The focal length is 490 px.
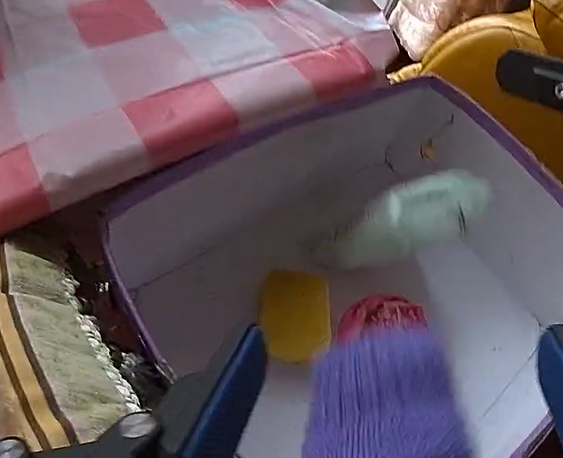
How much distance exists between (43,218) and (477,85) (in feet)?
1.96

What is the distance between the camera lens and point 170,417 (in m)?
0.09

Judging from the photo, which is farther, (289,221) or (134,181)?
(289,221)

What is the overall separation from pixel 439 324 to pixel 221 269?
18.3 centimetres

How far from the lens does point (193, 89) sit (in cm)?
26.9

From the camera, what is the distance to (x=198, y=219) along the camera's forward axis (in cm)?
32.9

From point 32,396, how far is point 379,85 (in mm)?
292

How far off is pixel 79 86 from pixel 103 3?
0.292ft

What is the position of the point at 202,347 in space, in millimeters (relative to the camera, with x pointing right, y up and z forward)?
(-57, -81, 329)

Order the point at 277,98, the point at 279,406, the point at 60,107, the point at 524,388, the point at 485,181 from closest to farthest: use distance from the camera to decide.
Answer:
the point at 60,107
the point at 277,98
the point at 279,406
the point at 524,388
the point at 485,181

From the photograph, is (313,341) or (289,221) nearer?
(313,341)

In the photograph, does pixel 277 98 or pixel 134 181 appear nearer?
pixel 134 181

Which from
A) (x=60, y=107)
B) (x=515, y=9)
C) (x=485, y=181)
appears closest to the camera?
(x=60, y=107)

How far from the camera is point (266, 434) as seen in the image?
0.989 feet

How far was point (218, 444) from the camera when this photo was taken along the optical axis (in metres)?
0.09

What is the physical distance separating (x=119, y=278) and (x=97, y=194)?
0.05 m

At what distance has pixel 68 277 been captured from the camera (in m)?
0.22

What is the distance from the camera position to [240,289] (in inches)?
14.35

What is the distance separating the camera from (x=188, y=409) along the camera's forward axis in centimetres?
8.7

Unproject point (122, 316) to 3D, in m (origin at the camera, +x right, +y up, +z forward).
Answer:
(-0.079, -0.043, 0.229)

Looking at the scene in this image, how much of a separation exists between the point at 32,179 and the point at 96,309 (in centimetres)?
6.9

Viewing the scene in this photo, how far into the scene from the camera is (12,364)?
0.456 ft

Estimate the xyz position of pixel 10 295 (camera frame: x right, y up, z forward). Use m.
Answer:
(-0.110, -0.027, 0.173)
